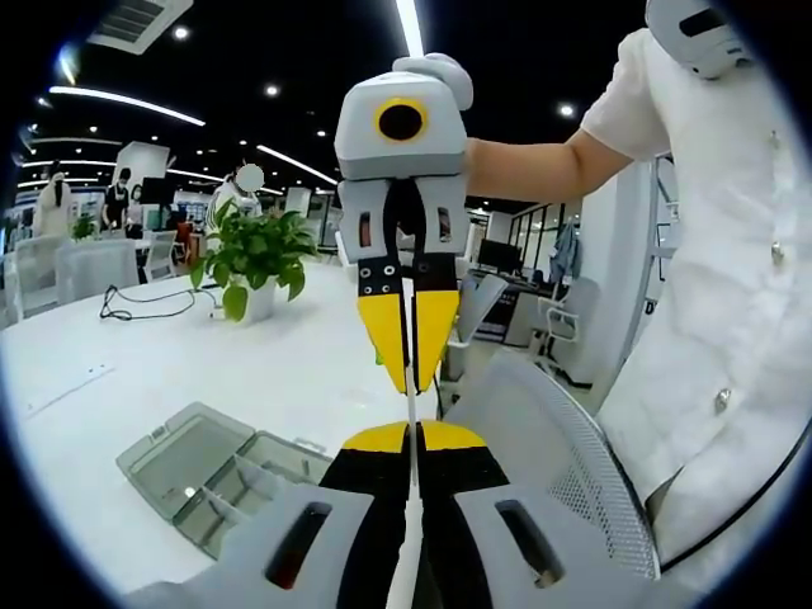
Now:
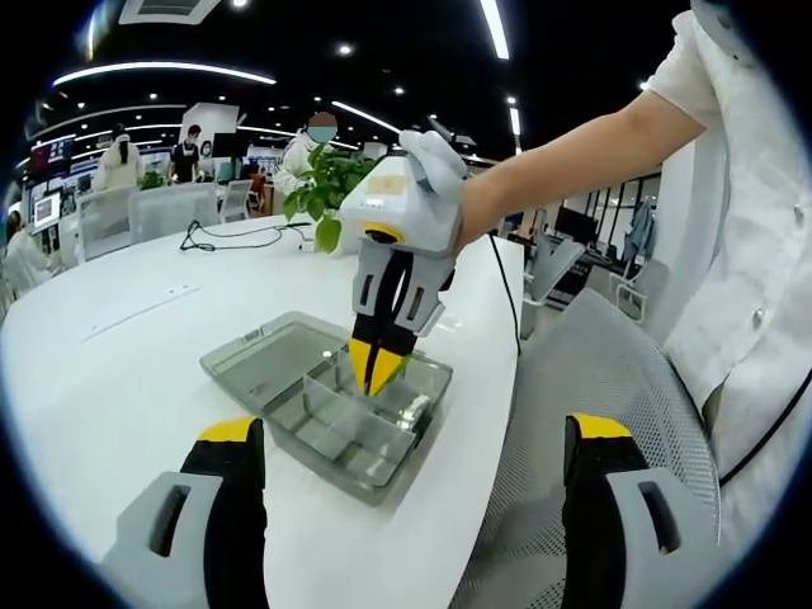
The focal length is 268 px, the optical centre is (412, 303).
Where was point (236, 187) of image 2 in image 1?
[161, 238]
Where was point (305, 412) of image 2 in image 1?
[216, 516]
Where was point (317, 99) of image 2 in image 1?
[243, 143]
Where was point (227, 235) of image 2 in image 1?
[144, 300]
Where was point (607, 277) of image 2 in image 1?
[535, 301]
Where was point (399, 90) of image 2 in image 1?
[321, 133]
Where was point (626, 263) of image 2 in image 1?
[553, 285]
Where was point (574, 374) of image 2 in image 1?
[494, 451]
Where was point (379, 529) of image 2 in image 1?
out of view
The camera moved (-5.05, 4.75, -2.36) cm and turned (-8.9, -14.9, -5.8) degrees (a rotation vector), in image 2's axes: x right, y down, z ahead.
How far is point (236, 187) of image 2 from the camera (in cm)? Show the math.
In image 1: (161, 238)
Lens distortion: too large to triangulate
Depth by eye ≈ 209.4 cm
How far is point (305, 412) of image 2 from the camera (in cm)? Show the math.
In image 1: (216, 516)
Lens distortion: too large to triangulate
Depth by eye ≈ 22.6 cm
